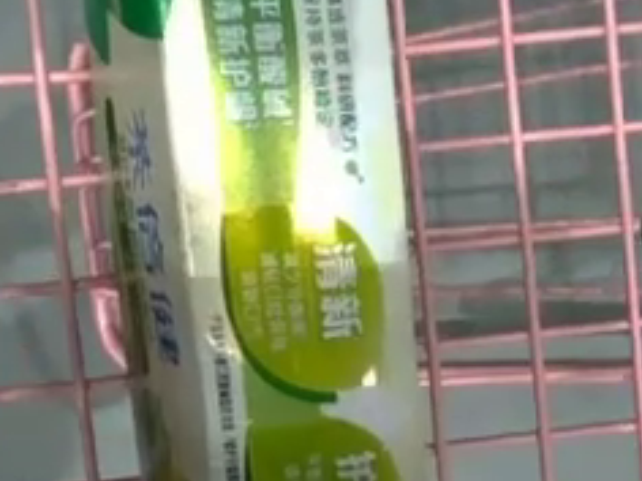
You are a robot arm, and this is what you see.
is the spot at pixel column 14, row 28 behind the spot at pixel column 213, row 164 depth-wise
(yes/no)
yes
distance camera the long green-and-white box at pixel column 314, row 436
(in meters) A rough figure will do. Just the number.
0.14
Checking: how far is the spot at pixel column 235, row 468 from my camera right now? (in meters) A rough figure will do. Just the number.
0.14
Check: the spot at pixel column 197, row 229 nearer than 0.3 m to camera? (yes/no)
yes
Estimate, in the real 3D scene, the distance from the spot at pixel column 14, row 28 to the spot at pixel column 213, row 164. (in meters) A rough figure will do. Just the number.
0.70
